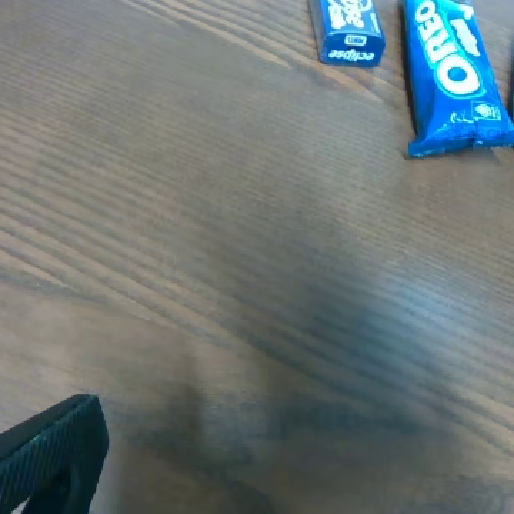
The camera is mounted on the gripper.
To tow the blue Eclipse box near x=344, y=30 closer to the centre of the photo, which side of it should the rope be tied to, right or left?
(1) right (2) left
2
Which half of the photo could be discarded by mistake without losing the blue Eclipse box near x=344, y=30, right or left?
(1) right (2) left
2
